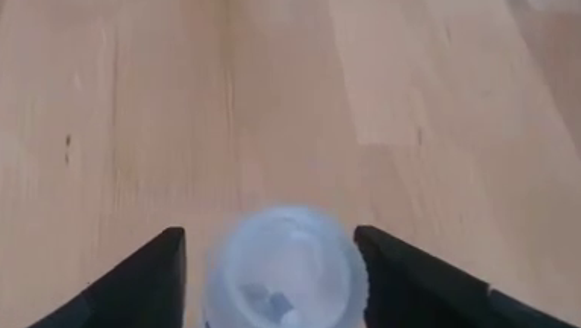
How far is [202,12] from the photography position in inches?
8.45

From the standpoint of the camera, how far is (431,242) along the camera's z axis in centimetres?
17.8

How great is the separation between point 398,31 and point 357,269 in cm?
16.1

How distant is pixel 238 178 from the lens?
0.176 metres

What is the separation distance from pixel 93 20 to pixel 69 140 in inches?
2.39

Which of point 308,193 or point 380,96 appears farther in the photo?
point 380,96

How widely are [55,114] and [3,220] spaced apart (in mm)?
44

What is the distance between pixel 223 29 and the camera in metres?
0.212

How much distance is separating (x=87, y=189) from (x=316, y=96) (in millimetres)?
96

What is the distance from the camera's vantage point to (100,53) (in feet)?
0.629

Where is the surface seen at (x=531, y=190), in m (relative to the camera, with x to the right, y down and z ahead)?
(0.092, 0.010, 0.199)

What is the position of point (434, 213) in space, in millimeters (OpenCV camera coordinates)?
(51, 18, 185)

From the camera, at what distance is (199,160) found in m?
0.176

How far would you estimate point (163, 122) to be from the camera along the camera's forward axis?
0.181 meters

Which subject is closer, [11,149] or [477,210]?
[11,149]

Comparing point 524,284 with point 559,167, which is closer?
point 524,284

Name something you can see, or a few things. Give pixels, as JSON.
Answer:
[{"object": "clear medicine bottle", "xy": [279, 293]}]

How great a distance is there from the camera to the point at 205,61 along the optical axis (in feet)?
0.659
